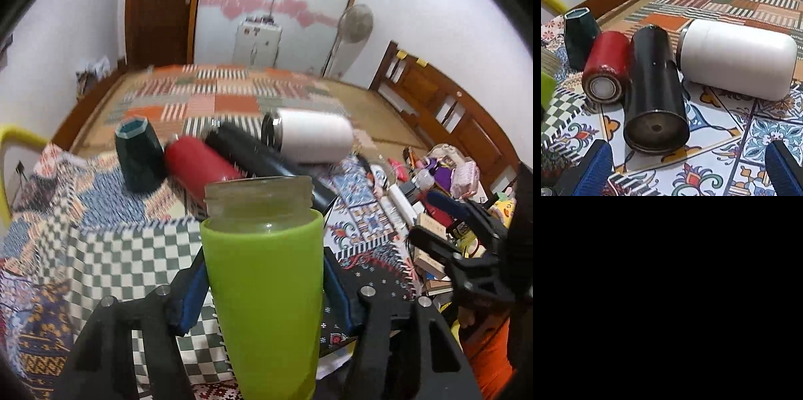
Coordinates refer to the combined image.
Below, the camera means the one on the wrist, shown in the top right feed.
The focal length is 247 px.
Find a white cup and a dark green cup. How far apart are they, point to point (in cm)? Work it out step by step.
White cup: pixel (738, 58), depth ≈ 26.6 cm
Dark green cup: pixel (580, 40), depth ≈ 36.0 cm
Gap across the image ≈ 22.9 cm
Depth gap = 36.0 - 26.6 = 9.4 cm
Distance = √(gap across the image² + depth gap²) = √(22.9² + 9.4²) = 24.8 cm
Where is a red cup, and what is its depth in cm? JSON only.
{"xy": [607, 70], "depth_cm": 28.0}
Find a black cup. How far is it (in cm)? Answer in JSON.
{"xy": [652, 85], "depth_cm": 23.9}
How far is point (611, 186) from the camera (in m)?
0.214
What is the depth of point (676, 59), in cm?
30.4
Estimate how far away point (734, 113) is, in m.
0.289
